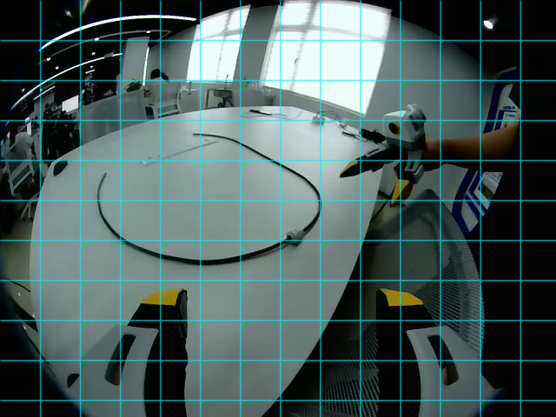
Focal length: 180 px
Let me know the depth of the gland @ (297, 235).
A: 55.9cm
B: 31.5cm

B

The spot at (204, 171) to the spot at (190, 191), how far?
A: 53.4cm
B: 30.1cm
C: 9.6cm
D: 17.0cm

C

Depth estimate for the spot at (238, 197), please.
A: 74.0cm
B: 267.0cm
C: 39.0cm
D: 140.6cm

C

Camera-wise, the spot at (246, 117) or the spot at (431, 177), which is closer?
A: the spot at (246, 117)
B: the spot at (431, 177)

A

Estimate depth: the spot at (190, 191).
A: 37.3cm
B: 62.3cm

A

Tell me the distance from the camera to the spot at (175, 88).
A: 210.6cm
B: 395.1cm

A

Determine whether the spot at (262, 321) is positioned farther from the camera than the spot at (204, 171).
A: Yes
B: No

B

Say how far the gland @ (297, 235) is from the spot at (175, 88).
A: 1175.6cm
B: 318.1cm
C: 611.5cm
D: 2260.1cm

B

